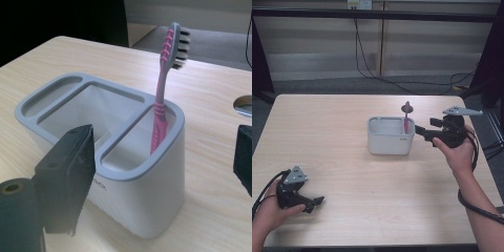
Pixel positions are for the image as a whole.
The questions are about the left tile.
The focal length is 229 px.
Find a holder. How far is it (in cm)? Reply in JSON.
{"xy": [132, 182], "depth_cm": 13.6}
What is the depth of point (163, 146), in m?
0.147
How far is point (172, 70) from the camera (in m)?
0.419
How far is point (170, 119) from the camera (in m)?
0.173
